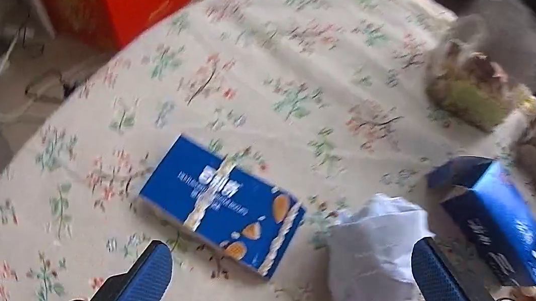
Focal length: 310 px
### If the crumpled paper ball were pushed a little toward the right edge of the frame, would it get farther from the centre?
yes

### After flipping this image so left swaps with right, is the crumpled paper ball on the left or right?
left

